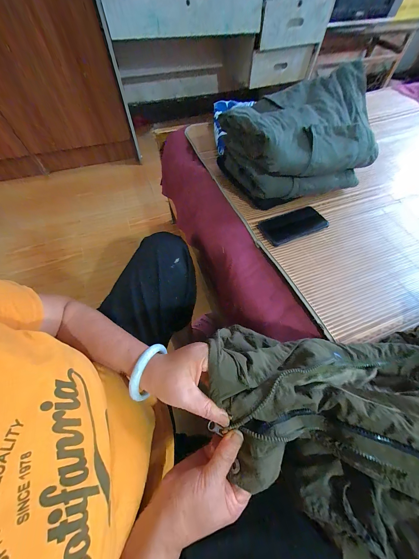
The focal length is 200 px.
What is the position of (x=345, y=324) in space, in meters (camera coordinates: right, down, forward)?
(0.249, 0.083, 0.371)

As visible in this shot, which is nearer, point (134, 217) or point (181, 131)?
point (181, 131)

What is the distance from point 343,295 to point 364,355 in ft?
0.420

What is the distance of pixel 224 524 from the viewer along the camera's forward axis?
21.3 cm

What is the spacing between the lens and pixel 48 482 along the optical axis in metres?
0.164

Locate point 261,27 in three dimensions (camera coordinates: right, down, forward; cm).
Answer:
(22.3, -107.7, 86.5)

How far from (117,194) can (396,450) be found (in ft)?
4.648

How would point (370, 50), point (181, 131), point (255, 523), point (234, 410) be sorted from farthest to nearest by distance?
point (370, 50), point (181, 131), point (255, 523), point (234, 410)

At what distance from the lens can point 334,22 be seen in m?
0.975

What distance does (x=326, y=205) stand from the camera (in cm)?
52.3

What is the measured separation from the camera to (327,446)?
26.8 centimetres

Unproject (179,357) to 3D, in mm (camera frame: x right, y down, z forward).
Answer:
(-39, 99, 256)

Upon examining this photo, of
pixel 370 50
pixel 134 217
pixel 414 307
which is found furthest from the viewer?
pixel 370 50

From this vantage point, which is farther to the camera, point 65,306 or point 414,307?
point 414,307

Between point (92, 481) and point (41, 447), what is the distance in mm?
54

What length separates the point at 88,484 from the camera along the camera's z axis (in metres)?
0.176

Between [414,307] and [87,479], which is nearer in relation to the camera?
[87,479]

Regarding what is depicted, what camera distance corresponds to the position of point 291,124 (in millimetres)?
384

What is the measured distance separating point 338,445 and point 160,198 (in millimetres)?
1223

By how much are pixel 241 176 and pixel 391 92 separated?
78.8 cm

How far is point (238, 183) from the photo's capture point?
21.17 inches

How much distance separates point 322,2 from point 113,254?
57.57 inches

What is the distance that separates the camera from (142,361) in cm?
26.0
